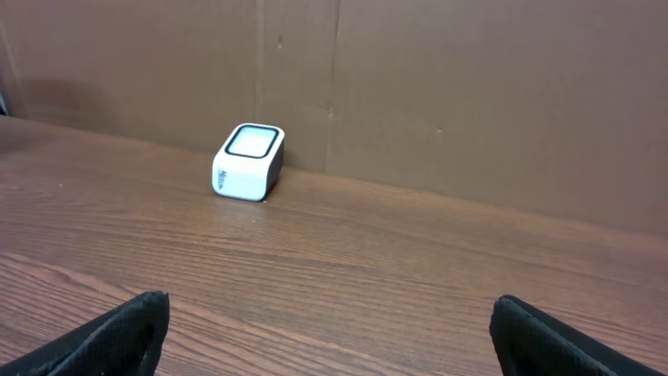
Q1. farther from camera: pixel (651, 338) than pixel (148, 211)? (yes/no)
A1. No

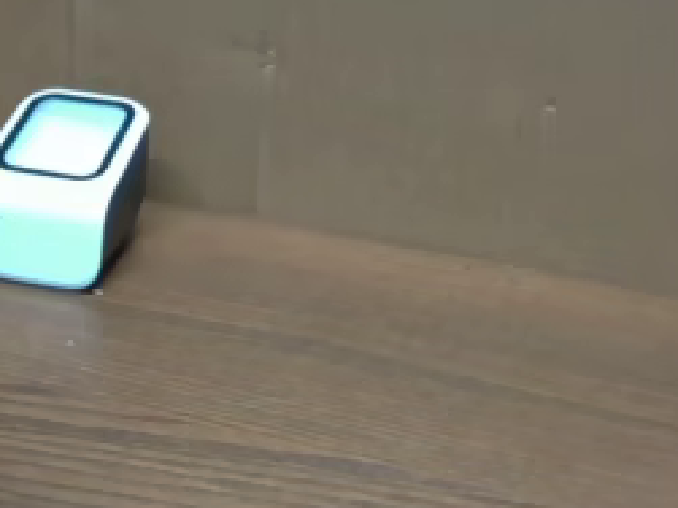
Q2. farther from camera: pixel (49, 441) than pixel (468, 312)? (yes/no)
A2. No

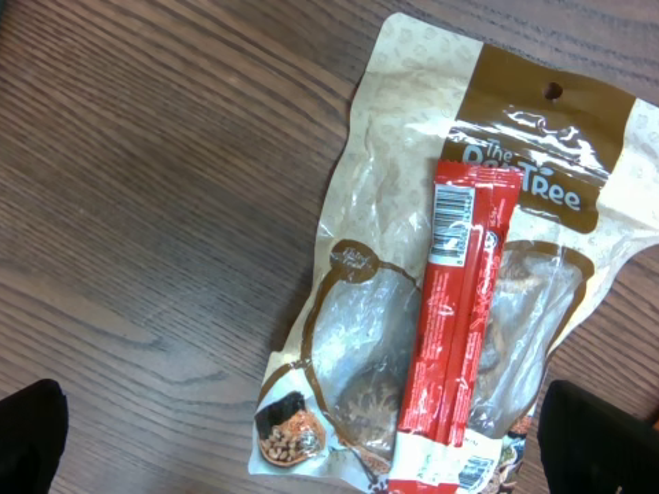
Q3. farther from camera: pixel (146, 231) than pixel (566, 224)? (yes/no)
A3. Yes

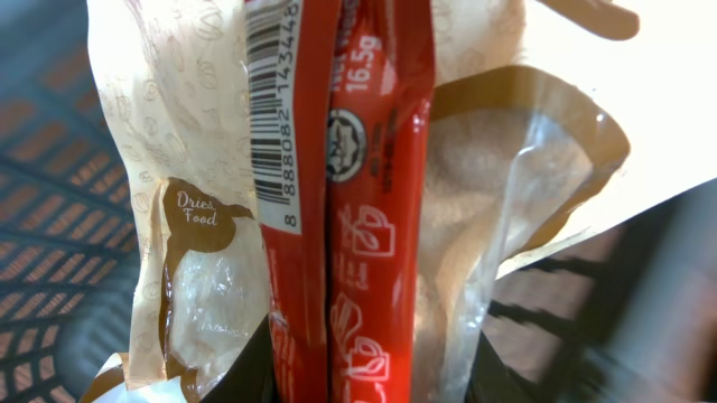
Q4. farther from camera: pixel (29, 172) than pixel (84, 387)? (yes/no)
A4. No

